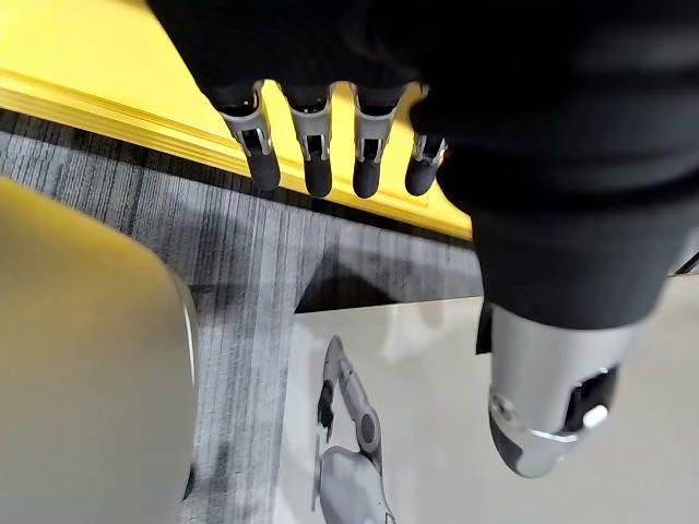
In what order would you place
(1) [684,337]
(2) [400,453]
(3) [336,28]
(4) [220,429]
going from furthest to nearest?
1. (4) [220,429]
2. (2) [400,453]
3. (1) [684,337]
4. (3) [336,28]

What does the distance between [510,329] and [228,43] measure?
0.291ft

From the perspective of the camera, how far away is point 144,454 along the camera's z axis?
0.414 feet

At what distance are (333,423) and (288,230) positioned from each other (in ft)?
1.24

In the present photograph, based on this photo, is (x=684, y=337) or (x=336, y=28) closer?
(x=336, y=28)

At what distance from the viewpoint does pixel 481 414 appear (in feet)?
0.73

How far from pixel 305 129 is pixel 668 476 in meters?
0.21

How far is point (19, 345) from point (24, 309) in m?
0.01

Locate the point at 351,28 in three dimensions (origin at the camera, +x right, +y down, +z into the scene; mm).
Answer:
(-1, -45, 61)

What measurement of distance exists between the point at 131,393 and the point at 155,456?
3.1 cm

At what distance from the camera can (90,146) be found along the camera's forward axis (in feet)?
1.68

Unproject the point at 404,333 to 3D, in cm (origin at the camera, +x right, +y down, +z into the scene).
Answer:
(4.3, 5.9, 30.9)

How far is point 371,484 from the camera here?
1.009 ft

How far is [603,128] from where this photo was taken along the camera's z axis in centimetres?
4.6

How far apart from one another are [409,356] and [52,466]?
244 millimetres

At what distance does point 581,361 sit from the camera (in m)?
0.07

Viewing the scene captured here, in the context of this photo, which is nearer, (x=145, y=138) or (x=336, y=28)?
(x=336, y=28)

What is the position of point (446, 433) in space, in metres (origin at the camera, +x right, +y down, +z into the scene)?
(0.065, 0.123, 0.245)

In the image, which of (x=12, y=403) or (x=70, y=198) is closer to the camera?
(x=12, y=403)

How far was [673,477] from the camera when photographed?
0.14 meters

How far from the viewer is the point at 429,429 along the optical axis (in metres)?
0.26

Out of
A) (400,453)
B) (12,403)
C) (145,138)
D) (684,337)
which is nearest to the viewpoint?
(12,403)

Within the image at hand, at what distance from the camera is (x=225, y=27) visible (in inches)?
2.59
